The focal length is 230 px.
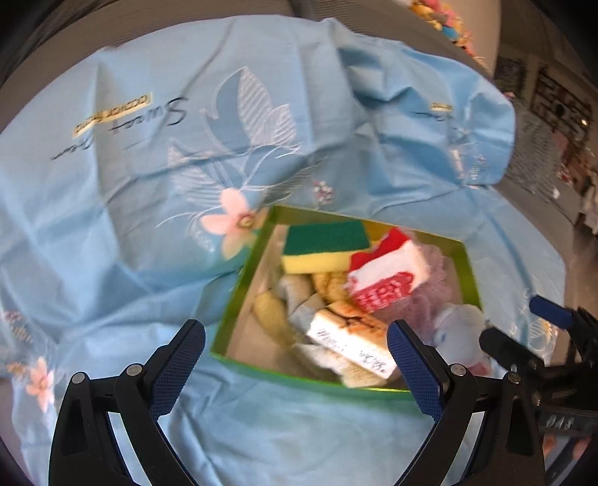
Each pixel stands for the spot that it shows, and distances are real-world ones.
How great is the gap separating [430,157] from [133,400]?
20.75 inches

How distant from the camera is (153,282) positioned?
251 mm

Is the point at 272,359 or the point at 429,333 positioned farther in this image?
the point at 272,359

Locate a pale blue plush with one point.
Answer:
(455, 329)

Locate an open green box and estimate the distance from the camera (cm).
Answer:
[238, 295], 21.8 cm

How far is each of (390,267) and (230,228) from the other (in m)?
0.174

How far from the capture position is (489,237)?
364 mm

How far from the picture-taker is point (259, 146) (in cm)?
22.7

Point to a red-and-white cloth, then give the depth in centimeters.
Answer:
[388, 279], 16.9 centimeters

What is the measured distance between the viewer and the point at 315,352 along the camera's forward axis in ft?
0.599

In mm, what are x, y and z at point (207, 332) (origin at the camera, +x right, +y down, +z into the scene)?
(-104, 91, 246)

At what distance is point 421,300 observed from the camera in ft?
0.643

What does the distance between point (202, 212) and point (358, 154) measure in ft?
0.871

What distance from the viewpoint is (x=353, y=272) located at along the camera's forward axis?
7.64 inches

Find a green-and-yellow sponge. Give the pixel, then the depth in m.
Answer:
(325,246), 0.226 m

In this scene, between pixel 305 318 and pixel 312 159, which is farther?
pixel 312 159

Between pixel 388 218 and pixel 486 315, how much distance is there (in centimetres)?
25.1

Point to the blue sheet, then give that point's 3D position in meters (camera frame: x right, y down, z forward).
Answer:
(149, 186), at (-0.155, -0.072, 0.199)

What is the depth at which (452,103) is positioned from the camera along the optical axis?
1.107 feet

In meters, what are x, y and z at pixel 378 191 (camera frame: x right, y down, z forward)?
(0.156, -0.121, 0.412)

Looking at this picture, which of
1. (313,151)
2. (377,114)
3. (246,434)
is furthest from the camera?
(377,114)

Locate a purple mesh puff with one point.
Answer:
(439, 288)

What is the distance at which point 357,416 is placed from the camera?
19.1 cm
